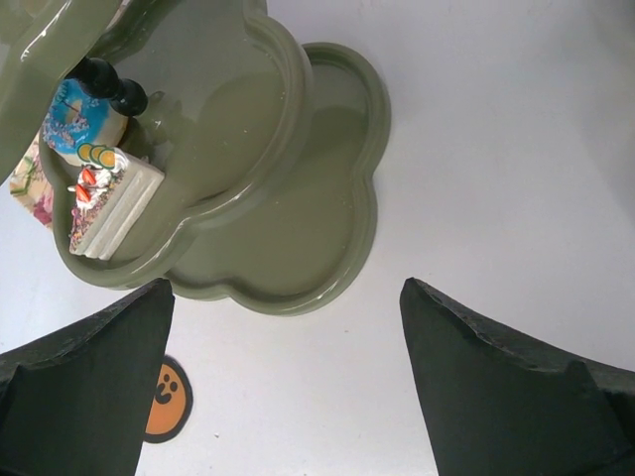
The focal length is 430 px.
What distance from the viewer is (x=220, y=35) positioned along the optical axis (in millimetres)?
279

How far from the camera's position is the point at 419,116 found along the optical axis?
353mm

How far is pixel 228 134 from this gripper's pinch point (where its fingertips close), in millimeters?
142

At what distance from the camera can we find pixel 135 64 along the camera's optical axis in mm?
311

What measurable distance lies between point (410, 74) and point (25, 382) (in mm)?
362

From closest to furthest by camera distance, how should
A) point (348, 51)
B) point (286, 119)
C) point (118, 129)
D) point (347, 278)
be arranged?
point (286, 119), point (118, 129), point (347, 278), point (348, 51)

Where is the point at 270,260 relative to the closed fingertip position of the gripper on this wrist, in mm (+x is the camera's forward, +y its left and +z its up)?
(231, 32, -3)

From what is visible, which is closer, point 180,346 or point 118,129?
point 118,129

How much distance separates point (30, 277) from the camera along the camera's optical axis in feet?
1.74

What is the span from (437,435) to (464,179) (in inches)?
9.70

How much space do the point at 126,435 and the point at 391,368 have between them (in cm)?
24.8

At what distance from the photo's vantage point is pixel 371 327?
13.22 inches

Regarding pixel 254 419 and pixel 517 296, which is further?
pixel 254 419

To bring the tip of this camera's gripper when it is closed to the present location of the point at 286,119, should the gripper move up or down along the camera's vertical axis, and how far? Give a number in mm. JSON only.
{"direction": "up", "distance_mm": 82}

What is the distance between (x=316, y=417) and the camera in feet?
1.12

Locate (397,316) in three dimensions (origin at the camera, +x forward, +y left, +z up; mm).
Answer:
(329, -60, -60)

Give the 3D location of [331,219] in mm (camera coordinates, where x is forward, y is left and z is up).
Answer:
(361, -11, 15)

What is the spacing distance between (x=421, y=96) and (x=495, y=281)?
0.523ft

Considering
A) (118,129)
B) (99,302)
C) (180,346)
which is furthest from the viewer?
(99,302)

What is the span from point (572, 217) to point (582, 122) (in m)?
0.07

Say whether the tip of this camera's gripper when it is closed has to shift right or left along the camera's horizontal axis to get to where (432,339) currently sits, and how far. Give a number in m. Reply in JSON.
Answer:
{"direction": "right", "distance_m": 0.042}

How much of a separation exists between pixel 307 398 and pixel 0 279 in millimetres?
483

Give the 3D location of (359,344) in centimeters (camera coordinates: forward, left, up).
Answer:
(33.7, -3.2, -8.4)

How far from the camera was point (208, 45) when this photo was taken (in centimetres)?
28.3

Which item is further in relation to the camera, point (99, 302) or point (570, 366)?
point (99, 302)

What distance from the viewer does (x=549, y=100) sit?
31.5 centimetres

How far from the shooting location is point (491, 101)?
0.33 meters
